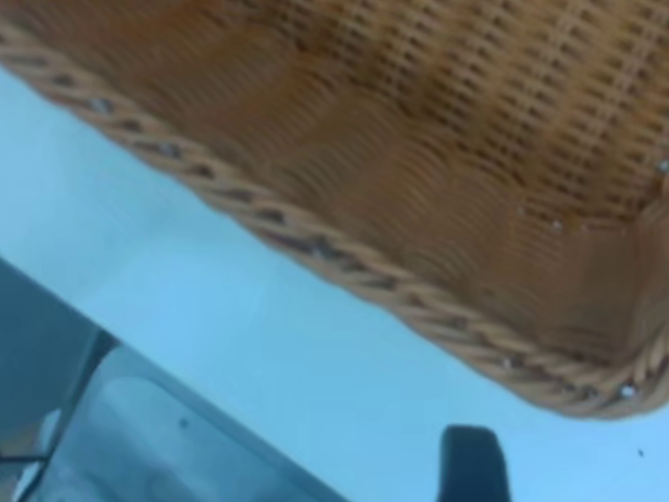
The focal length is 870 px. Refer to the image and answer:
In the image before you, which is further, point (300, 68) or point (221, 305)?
point (221, 305)

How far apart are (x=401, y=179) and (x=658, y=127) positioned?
83 mm

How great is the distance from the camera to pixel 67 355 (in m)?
1.315

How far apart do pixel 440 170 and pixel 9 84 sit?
20.0 cm

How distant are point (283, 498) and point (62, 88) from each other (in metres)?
0.508

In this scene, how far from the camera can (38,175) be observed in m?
0.379

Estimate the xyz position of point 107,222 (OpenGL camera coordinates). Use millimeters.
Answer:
(-95, 12, -370)

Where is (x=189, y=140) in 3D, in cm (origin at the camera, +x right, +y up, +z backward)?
(-4.2, 3.2, -25.6)

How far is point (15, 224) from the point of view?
15.26 inches

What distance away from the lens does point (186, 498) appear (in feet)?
2.425

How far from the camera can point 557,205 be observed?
290 mm

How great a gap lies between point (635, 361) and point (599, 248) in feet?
0.236

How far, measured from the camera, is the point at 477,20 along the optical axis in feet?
0.958

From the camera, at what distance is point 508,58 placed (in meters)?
0.290

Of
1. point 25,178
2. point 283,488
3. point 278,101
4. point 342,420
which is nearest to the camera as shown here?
point 278,101

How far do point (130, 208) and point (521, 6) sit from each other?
17.6cm

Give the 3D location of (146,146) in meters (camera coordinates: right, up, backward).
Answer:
(-0.055, 0.031, -0.258)

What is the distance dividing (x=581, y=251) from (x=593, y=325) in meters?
0.044

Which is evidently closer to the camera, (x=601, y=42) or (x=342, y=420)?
(x=601, y=42)

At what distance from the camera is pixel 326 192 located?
258 mm

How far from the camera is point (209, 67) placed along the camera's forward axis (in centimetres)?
29.1

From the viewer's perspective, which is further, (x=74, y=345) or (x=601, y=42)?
(x=74, y=345)

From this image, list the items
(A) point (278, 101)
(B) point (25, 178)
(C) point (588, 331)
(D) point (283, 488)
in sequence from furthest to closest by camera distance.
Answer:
(D) point (283, 488) → (B) point (25, 178) → (A) point (278, 101) → (C) point (588, 331)
